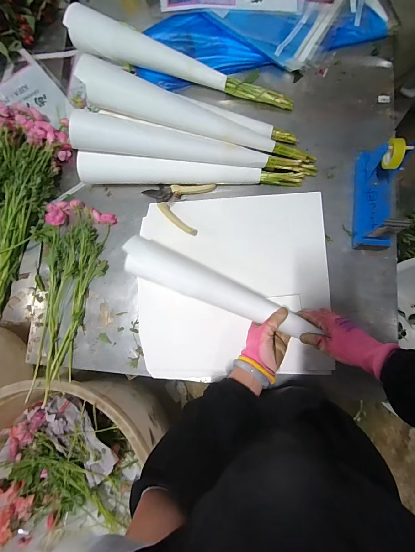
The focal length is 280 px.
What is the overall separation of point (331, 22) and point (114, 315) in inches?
33.27

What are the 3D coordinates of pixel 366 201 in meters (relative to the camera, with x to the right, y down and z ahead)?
(0.326, -0.152, 0.569)

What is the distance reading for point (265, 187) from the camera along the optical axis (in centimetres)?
62.4

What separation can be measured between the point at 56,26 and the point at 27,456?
145.5cm

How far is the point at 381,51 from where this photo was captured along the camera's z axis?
643mm

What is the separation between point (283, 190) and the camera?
2.035 ft

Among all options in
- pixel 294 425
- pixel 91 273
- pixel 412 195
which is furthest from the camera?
pixel 412 195

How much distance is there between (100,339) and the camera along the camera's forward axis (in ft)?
2.01

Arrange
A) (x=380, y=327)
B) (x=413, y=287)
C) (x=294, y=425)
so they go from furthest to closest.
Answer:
(x=413, y=287)
(x=380, y=327)
(x=294, y=425)

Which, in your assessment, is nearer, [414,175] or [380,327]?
[380,327]

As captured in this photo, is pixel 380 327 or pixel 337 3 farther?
pixel 337 3

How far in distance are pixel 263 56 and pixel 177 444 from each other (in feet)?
2.60

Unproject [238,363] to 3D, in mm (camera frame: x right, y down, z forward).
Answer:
(51, 142, 451)

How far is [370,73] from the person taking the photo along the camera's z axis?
2.118 feet

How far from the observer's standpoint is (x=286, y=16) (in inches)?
26.14

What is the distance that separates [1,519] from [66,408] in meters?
0.45

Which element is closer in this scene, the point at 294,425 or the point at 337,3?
the point at 294,425

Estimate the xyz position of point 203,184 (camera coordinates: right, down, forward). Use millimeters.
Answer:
(-9, -204, 615)

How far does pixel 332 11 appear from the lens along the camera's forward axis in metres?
0.65

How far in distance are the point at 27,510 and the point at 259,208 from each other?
135.6cm

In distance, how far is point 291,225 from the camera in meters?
0.58

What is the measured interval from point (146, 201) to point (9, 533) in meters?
1.27

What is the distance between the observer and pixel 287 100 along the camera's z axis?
2.033 ft
